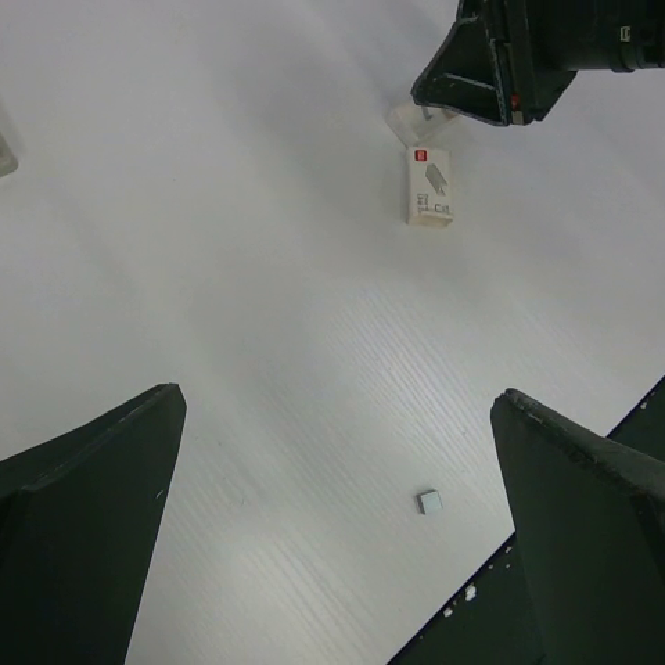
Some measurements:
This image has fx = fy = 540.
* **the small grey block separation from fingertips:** 21.2cm
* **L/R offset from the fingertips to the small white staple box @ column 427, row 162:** 6.3cm to the right
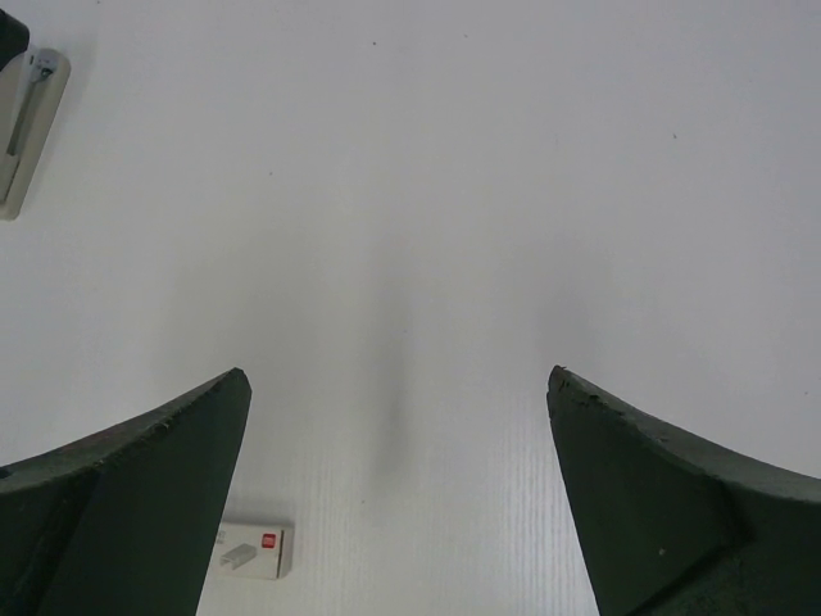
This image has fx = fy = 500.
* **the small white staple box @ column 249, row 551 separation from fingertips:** 23.4cm
